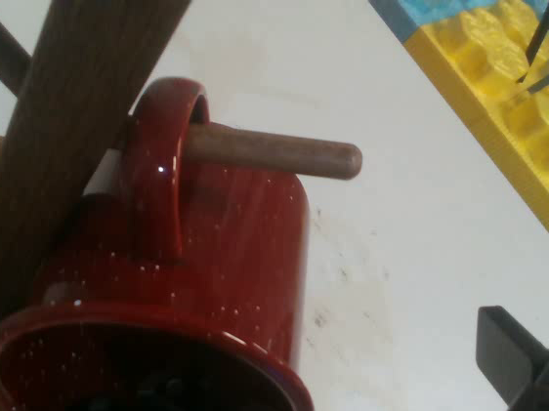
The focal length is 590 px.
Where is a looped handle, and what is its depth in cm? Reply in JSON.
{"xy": [174, 102], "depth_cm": 15.0}
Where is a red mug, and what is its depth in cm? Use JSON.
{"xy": [176, 272], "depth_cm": 15.3}
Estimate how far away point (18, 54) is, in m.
0.138
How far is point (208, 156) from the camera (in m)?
0.148
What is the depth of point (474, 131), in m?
0.800
